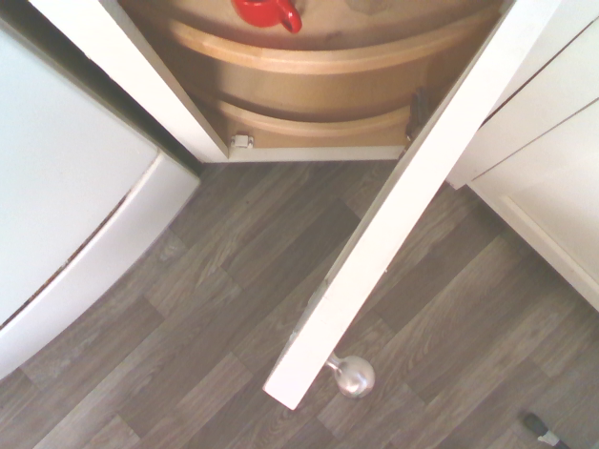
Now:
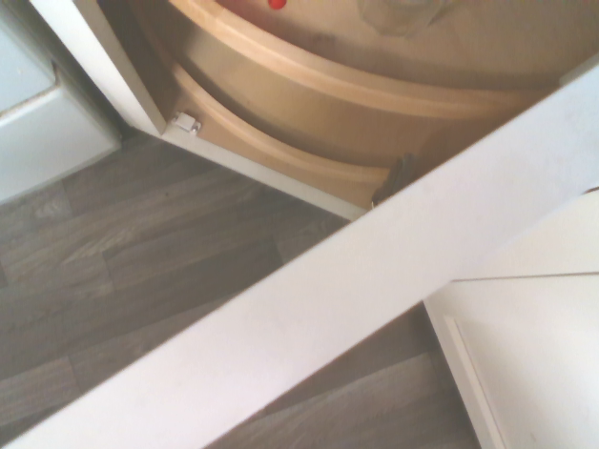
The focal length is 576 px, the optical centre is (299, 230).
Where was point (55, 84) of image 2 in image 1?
[158, 152]
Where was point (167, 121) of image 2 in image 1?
[228, 146]
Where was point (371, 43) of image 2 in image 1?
[366, 24]
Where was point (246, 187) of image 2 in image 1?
[303, 170]
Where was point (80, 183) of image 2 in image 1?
[182, 222]
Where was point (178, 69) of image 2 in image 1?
[222, 103]
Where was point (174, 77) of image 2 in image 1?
[220, 111]
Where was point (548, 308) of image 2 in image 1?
[568, 148]
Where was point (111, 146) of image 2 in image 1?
[197, 183]
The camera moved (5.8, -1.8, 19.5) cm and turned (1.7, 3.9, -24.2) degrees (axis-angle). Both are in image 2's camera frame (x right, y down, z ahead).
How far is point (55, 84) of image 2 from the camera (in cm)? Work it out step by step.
In image 1: (158, 152)
Lens distortion: small
Without the rotation = (158, 152) rotated by (-1.7, -3.9, 24.2) degrees = (159, 108)
Shift in x = 159 - 55 = 104 px
Pixels from centre = 159 - 299 = -140 px
Depth = (focal length · move right - pixels from centre · move ahead) / shift = (576 · 5.8 - (-140) · 19.5) / 104 = (3340.8 - (-2730)) / 104 = 6070.8 / 104 = 58.4 cm
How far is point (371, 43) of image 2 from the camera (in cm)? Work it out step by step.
In image 1: (366, 24)
Lens distortion: small
Without the rotation = (366, 24) rotated by (-1.7, -3.9, 24.2) degrees = (401, 81)
Shift in y = 81 - 43 = 38 px
Pixels from centre = 81 - 230 = -149 px
Depth = (focal length · move down - pixels from centre · move ahead) / shift = (576 · (-1.8) - (-149) · 19.5) / 38 = (-1036.8 - (-2905.5)) / 38 = 1868.7 / 38 = 49.2 cm
